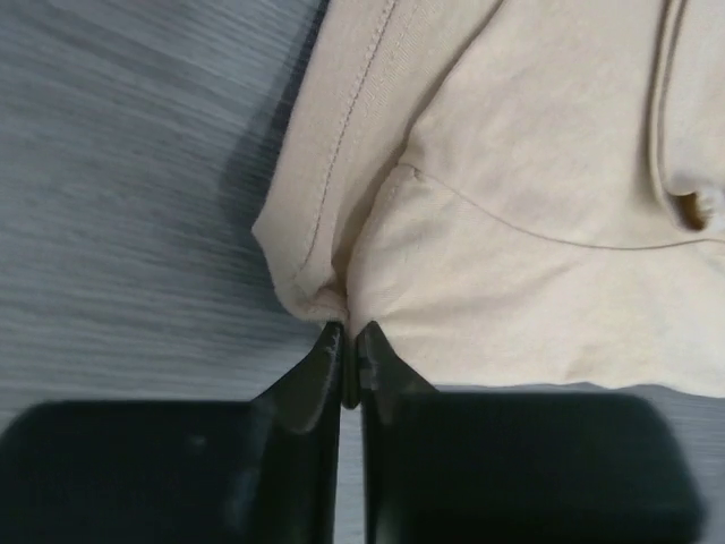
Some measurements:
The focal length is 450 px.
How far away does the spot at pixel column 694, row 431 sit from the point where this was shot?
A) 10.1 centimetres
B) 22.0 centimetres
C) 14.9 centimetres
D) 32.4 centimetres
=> D
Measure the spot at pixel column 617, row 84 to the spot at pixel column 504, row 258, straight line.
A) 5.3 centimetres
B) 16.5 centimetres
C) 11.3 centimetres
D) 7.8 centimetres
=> D
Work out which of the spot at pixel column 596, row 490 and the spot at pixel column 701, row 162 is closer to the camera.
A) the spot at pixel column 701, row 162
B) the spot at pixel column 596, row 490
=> B
